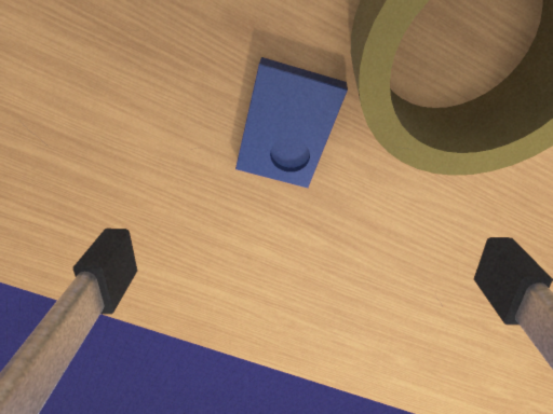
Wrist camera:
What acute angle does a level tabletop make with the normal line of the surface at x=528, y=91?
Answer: Around 0 degrees
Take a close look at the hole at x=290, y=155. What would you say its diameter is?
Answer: Around 24 millimeters
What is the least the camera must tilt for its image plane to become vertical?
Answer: Around 50 degrees
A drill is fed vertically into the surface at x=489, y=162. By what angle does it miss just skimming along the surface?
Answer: Around 90 degrees
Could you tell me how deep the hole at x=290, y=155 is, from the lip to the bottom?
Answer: Around 5 millimeters
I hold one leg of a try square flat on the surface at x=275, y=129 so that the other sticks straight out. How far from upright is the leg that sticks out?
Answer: Around 0 degrees
